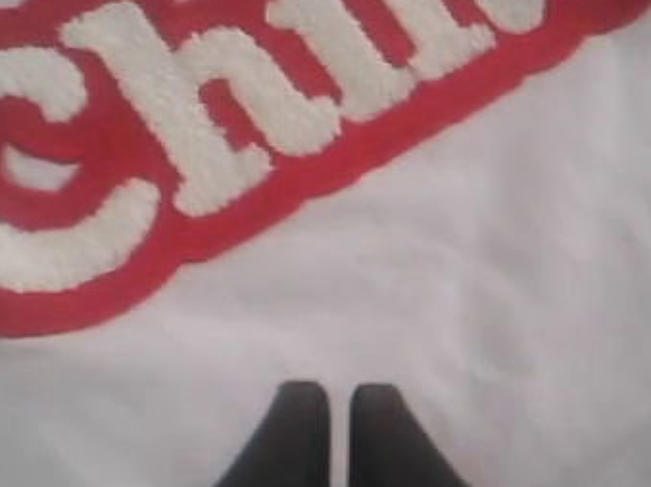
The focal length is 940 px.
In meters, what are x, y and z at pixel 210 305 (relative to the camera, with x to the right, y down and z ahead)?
(-0.028, 0.015, 0.230)

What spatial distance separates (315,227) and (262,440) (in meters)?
0.144

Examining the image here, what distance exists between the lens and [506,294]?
0.789ft

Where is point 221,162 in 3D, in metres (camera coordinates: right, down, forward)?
(-0.027, -0.021, 0.245)

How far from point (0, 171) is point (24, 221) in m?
0.015

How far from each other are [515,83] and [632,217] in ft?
0.162

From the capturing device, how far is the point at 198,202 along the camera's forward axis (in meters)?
0.240

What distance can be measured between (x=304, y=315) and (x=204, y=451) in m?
0.040

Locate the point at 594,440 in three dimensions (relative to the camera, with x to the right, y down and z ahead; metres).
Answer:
(0.066, 0.048, 0.230)

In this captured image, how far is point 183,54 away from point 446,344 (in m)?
0.104

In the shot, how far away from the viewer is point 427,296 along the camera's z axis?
23.8 centimetres

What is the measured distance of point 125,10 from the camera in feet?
0.842

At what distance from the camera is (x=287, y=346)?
0.229m

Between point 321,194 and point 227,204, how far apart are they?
24 millimetres

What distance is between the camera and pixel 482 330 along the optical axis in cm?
23.6

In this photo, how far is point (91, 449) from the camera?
0.701ft

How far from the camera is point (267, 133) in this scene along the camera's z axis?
0.249m

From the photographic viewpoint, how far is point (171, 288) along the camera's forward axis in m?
0.230
